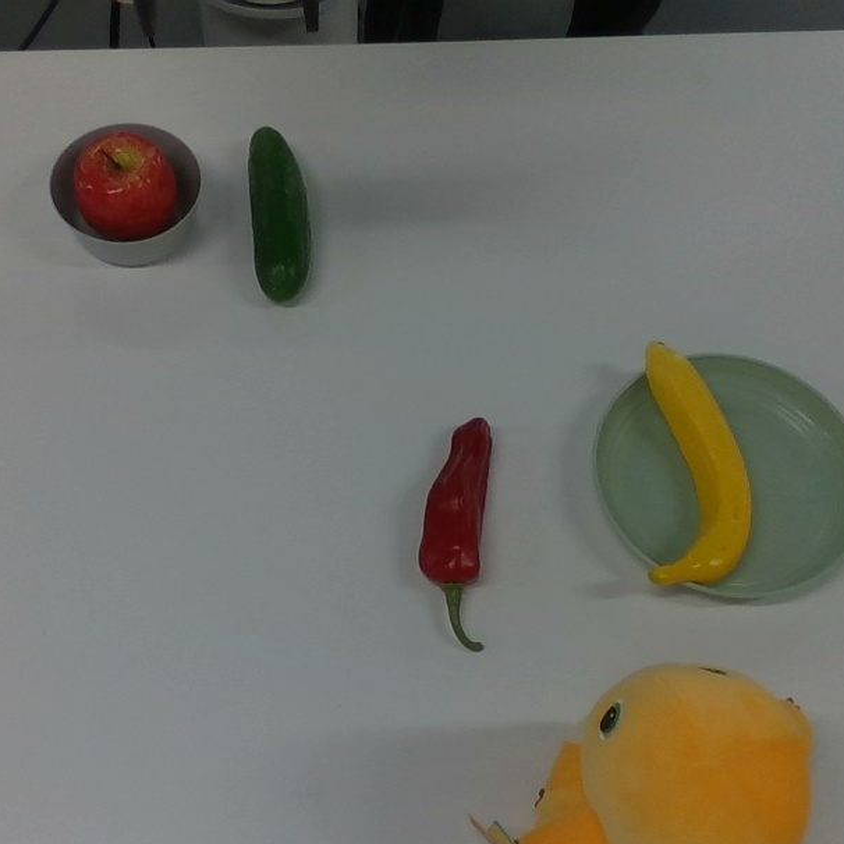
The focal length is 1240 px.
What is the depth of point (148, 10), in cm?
69.2
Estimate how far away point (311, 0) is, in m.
0.68
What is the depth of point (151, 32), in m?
0.71
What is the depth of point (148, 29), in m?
0.70
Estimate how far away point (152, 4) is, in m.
0.70
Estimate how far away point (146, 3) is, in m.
0.69
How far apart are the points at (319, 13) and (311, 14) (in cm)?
0.7
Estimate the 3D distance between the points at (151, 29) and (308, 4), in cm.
9.4
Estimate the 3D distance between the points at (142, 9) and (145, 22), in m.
0.01
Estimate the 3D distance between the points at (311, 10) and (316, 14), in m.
0.01
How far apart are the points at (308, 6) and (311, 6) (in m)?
0.002
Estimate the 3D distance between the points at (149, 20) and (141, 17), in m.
0.005
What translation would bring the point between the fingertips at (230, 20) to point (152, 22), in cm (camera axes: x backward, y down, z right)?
0.9, 0.5, -4.3
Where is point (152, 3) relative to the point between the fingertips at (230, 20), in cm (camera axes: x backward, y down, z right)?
0.8, -0.6, -4.3
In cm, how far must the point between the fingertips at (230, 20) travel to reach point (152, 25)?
4.5
